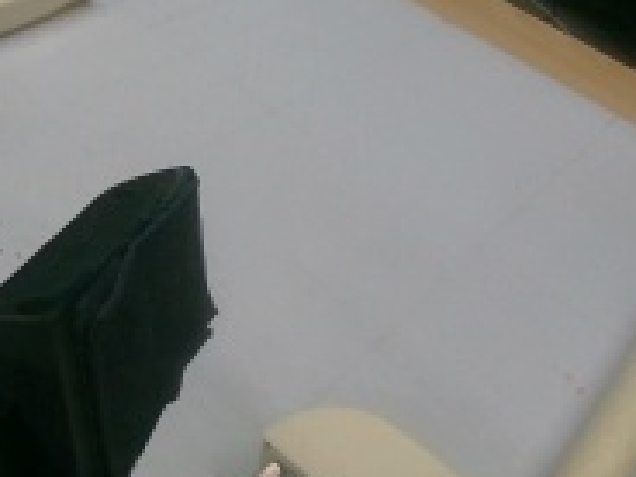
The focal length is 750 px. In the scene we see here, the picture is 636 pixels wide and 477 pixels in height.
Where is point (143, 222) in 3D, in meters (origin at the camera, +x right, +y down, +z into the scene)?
(-0.019, -0.002, 0.086)

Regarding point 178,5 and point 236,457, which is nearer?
point 236,457

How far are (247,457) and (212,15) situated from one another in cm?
26.2

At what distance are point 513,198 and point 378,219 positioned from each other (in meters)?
0.069

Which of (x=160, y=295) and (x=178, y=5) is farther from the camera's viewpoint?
(x=178, y=5)

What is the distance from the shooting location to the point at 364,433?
22.1 centimetres

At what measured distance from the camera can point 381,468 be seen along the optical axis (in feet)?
0.702

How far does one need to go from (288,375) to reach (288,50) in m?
0.203

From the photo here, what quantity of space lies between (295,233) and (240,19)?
6.46 inches

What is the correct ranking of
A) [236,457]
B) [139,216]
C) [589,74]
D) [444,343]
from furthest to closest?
[589,74] → [444,343] → [236,457] → [139,216]

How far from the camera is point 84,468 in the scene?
73mm

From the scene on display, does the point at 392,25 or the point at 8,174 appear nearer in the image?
the point at 8,174

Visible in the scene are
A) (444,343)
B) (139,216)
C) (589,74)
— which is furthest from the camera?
(589,74)

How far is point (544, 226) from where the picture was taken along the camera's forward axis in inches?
12.99

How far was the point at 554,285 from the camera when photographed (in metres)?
0.305

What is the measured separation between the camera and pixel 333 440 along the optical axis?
21.8 cm

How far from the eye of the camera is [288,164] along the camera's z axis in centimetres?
33.6

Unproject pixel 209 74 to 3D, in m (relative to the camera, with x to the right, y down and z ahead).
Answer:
(-0.052, -0.081, 0.375)

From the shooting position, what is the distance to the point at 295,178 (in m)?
0.330

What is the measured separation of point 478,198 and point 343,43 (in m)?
0.132

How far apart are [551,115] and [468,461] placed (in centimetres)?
21.5

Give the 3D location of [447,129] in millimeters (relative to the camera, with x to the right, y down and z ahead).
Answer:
(66, -55, 370)

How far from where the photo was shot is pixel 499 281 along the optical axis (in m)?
0.303
